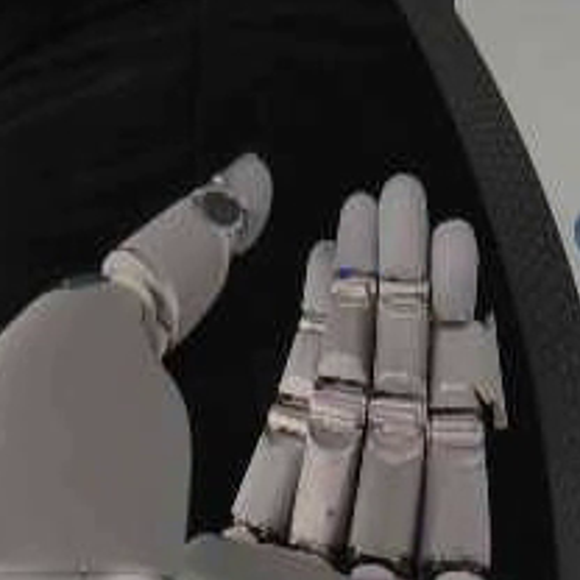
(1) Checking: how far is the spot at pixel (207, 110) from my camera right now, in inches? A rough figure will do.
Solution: About 33 inches.
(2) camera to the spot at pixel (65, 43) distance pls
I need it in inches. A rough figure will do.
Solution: About 41 inches.
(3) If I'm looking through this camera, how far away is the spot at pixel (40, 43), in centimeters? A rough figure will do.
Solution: About 108 centimeters.
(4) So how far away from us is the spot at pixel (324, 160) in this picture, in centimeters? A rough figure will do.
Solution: About 75 centimeters.
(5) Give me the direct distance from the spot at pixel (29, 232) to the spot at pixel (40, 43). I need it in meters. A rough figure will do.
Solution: About 0.74 meters.
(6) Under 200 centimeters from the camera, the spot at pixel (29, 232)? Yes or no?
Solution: Yes.
